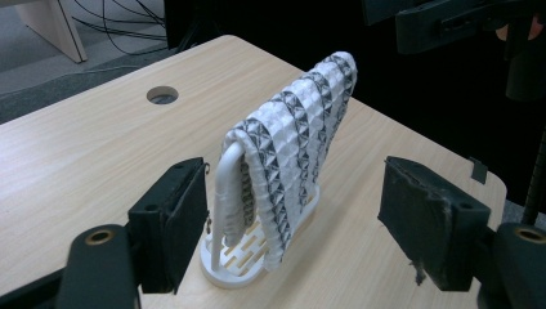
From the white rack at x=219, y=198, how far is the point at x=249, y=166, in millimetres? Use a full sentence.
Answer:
The distance of the white rack at x=219, y=198 from the point at x=249, y=166 is about 28 mm.
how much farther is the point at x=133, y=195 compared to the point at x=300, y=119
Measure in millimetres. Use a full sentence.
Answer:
Depth-wise, the point at x=133, y=195 exceeds the point at x=300, y=119 by 156 mm.
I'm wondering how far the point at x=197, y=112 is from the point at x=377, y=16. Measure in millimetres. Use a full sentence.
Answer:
The distance of the point at x=377, y=16 from the point at x=197, y=112 is about 300 mm.
